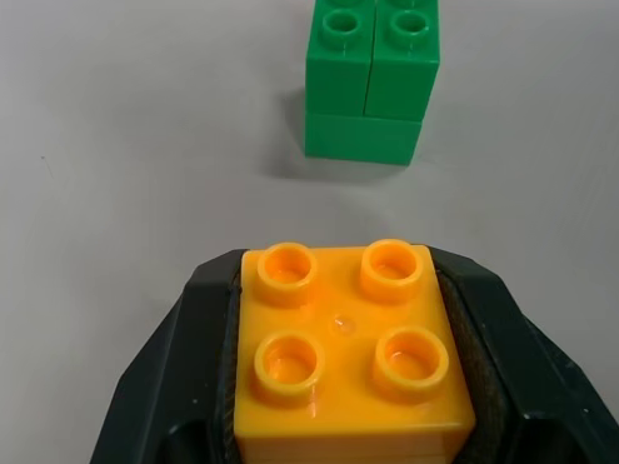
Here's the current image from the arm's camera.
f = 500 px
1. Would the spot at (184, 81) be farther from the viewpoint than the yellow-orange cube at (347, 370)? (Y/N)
Y.
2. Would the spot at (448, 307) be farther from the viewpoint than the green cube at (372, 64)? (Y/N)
N.
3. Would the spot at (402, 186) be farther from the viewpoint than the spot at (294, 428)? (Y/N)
Y.
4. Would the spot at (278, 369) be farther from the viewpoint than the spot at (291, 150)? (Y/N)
N.
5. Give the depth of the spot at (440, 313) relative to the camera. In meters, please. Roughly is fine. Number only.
0.08
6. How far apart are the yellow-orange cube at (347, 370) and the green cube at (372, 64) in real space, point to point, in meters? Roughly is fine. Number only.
0.08
